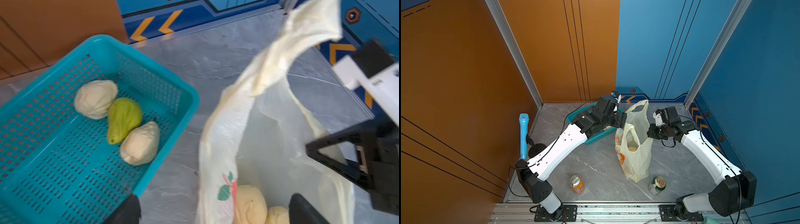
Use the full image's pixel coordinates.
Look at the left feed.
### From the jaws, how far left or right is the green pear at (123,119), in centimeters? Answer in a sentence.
The TCP must translate sideways to align with the green pear at (123,119), by 17.9 centimeters left.

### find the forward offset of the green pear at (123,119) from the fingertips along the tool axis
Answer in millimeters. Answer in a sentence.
Looking down the gripper's axis, the fingertips are behind the green pear at (123,119) by 248 millimeters.

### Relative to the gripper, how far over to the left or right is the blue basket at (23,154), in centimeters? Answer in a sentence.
Measured left/right from the fingertips, the blue basket at (23,154) sits 35.0 centimeters left.

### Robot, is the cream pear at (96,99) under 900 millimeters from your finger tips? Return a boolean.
True

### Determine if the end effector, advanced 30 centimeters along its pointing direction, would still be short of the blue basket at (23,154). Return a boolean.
False

